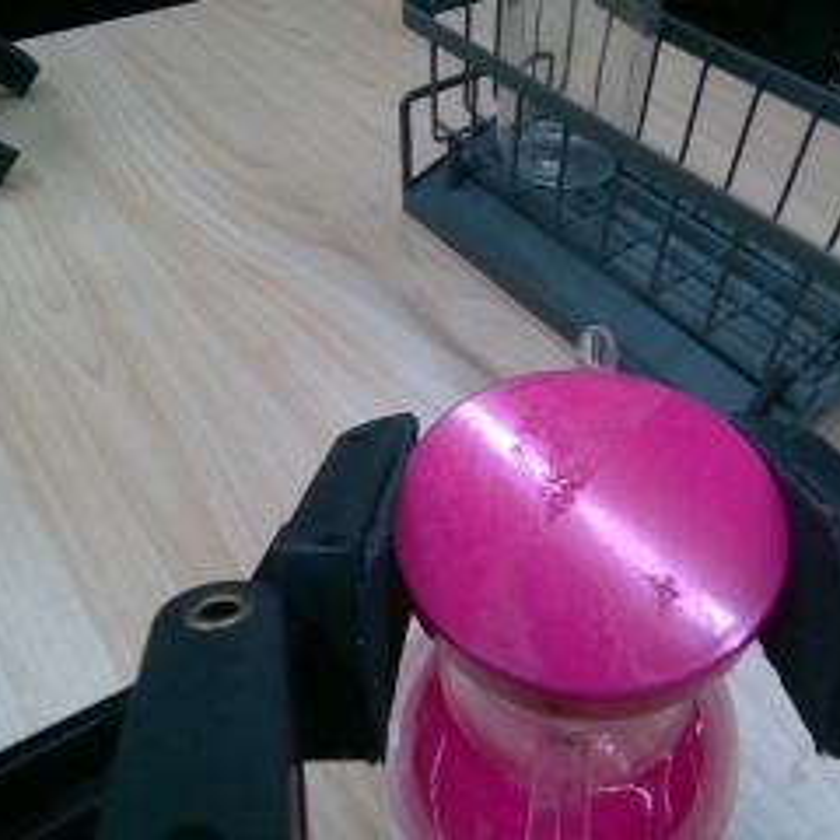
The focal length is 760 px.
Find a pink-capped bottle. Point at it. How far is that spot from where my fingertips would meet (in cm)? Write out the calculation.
Where the fingertips would meet: at (559, 464), depth ~ 11.2 cm
Pink-capped bottle: at (589, 533), depth ~ 7.0 cm
Ahead = object depth - fingertip depth = 7.0 - 11.2 = -4.2 cm
Right of the fingertips ~ -0.1 cm
Down from the fingertips ~ 0.4 cm
Total distance = sqrt(ahead**2 + right**2 + down**2) = sqrt((-4.2)**2 + (-0.1)**2 + 0.4**2) = 4.2 cm
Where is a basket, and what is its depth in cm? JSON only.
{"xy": [761, 239], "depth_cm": 23.5}
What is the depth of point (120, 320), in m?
0.332
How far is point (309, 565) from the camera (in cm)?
6.6
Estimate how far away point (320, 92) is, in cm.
47.0
